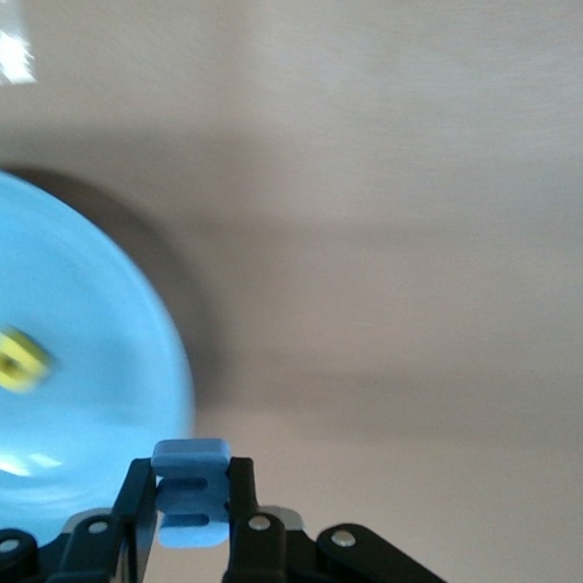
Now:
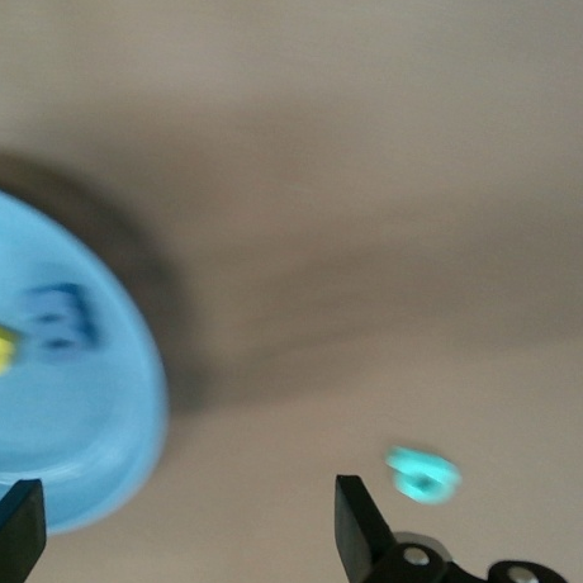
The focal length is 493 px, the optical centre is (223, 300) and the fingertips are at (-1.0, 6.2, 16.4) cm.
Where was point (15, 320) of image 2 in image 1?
[60, 349]
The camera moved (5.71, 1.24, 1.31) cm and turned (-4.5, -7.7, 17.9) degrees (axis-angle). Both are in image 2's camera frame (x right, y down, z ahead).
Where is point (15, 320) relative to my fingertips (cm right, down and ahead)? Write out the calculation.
In image 1: (60, 349)
Lens distortion: small
With the camera's turn undone = (60, 349) rotated by (4.5, 7.7, -17.9) degrees = (147, 345)
Parallax in x = 147 - 15 = 132 px
Pixels from centre = 147 - 223 = -76 px
Depth = (focal length * move right - pixels from centre * move ahead) / parallax = (493 * 5.71 - (-76) * 1.31) / 132 = (2815.03 - (-99.56)) / 132 = 2914.59 / 132 = 22.1 cm
Right of the camera = (x - centre x) * depth / focal length = (15 - 223) * 22.1 / 493 = -9.3 cm
Down from the camera = (y - centre y) * depth / focal length = (320 - 300) * 22.1 / 493 = 0.9 cm
From the fingertips = (right, down, depth) - fingertips = (-9.3, 0.9, 22.1) - (-1.0, 6.2, 16.4) = (-8.3, -5.3, 5.7) cm
Would closing now pinch that exact spot? no
